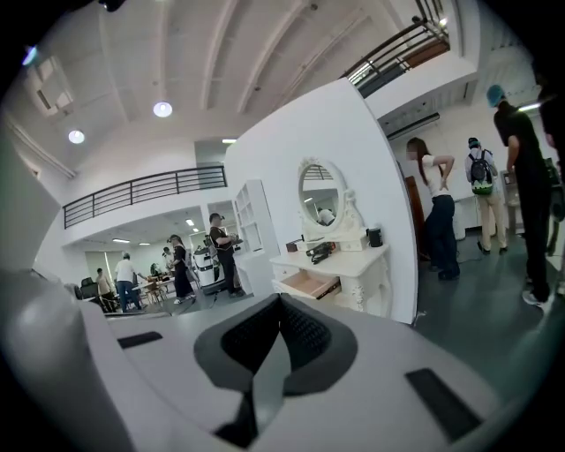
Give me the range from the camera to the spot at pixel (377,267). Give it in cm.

69.0 cm

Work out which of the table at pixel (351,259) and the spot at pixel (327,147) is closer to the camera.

The table at pixel (351,259)

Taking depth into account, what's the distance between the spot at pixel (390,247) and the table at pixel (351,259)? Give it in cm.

33.4 cm

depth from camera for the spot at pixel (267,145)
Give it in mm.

1689 mm

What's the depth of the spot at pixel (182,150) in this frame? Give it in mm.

3490 mm

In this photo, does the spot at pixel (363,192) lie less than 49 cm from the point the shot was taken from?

No

